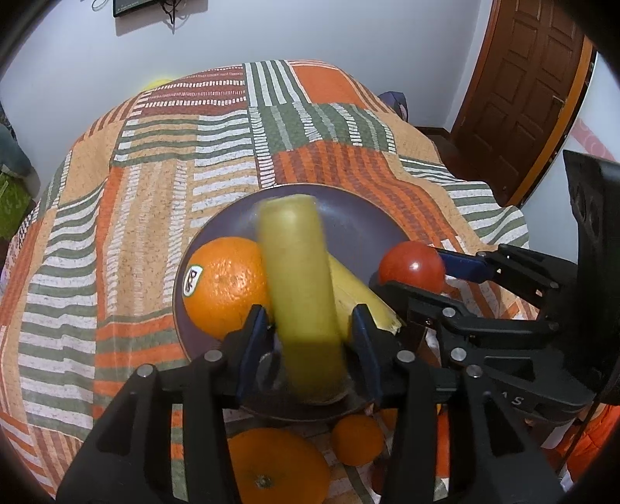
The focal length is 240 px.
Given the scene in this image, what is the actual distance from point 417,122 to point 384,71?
615mm

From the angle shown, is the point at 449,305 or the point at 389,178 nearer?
the point at 449,305

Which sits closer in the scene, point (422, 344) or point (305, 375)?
point (305, 375)

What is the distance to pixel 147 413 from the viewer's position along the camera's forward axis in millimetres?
42

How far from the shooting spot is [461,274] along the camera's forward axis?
14.5 centimetres

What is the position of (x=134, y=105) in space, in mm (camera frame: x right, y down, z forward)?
(-295, -241, 258)

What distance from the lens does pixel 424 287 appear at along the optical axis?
13.4 cm

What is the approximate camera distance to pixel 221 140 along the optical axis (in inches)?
10.94

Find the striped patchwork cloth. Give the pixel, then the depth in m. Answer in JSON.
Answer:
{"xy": [136, 240], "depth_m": 0.180}

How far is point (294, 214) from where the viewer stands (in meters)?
0.115

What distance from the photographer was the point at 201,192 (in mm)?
234

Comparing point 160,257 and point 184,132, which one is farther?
point 184,132

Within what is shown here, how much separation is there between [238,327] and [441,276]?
12.7 cm

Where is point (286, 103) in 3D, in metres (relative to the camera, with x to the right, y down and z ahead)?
(-0.040, -0.238, 0.333)

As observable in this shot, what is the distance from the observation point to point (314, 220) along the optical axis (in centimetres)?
11.9

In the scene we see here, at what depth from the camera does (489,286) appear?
0.170 metres

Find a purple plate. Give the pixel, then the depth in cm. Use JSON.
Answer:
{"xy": [349, 216], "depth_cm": 20.5}

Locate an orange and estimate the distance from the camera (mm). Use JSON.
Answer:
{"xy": [224, 283], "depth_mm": 125}

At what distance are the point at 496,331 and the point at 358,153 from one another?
0.281m

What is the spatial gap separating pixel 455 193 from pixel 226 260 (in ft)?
0.920
